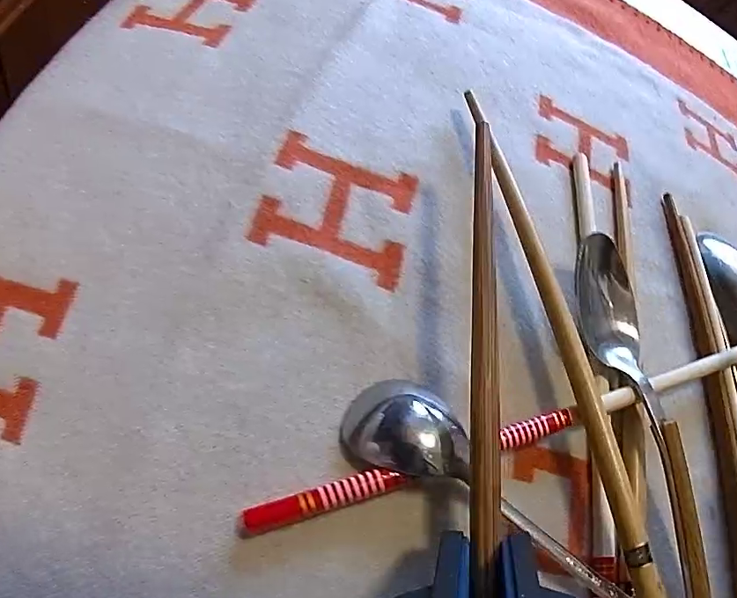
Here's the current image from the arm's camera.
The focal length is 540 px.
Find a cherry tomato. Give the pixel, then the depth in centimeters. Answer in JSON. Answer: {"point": null, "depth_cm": null}
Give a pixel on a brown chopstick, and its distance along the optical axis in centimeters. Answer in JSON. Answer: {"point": [482, 346], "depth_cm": 14}
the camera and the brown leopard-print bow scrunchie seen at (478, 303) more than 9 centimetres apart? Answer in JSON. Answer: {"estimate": null}
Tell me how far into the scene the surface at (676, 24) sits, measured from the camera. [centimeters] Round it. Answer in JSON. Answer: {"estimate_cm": 32}
